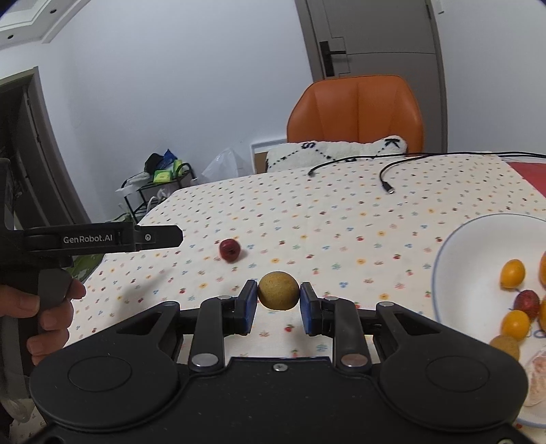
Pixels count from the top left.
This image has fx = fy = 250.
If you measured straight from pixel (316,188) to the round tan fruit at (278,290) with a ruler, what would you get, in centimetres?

About 29.2 cm, straight-line.

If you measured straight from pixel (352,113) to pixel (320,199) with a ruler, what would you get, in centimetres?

About 59.2 cm, straight-line.

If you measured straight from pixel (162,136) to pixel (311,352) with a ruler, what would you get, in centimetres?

About 199.3 cm, straight-line.

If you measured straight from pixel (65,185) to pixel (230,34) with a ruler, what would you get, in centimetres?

About 208.1 cm, straight-line.

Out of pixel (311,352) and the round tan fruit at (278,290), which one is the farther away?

That's pixel (311,352).

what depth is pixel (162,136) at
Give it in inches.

I'd estimate 68.7 in.

